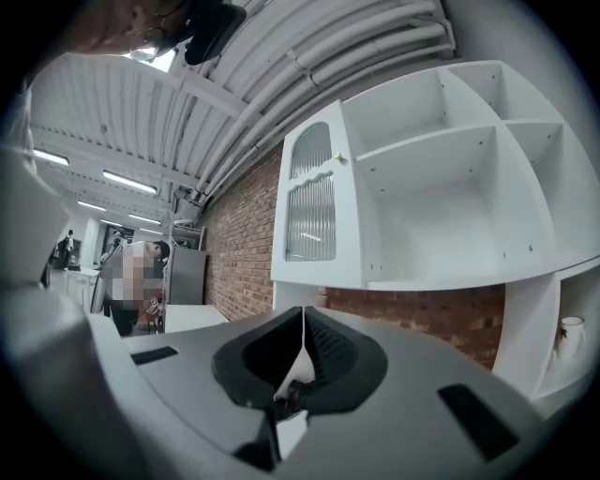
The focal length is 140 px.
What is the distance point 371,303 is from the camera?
51.6 centimetres

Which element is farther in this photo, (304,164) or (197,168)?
(197,168)

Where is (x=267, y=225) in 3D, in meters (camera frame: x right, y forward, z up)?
(-0.279, 1.107, 0.101)

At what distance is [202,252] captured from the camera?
1979 millimetres

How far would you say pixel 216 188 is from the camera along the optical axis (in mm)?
2009

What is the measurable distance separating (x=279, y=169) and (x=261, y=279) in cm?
94.9

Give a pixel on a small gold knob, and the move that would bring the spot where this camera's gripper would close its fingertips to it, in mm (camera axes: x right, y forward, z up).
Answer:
[340, 158], offset (110, 244, 269)

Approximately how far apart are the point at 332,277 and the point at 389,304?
1.175ft

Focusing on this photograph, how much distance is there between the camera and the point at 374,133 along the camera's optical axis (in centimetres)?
51.3

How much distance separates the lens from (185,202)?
2.65 metres

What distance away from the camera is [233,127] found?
3.469ft

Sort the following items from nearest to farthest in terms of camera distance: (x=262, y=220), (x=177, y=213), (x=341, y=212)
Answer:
(x=341, y=212) → (x=262, y=220) → (x=177, y=213)

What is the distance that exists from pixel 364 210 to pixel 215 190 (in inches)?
96.55

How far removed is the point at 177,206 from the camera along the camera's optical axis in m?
2.86

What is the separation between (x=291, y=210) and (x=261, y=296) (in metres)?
0.79

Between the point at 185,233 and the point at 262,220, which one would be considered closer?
the point at 262,220

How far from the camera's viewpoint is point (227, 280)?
4.718 feet

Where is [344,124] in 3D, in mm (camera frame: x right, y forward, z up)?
(133, 373, 365)
